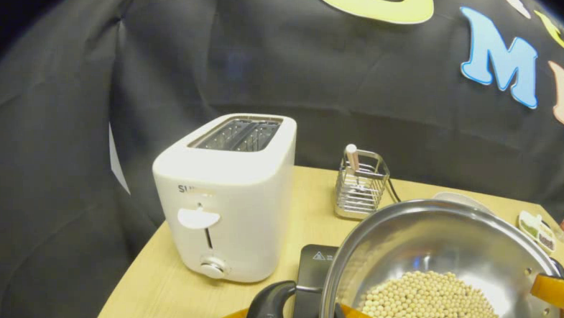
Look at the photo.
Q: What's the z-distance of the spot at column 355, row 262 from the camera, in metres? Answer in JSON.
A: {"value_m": 0.162}
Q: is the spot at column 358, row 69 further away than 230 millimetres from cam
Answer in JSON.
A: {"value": true}
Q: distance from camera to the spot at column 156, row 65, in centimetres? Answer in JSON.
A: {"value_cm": 49.0}
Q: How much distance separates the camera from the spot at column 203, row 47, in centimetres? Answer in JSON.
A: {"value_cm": 47.8}
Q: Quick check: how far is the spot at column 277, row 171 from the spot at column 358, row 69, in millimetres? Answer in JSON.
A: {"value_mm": 429}
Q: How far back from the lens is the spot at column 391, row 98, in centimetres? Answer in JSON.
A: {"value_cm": 49.6}
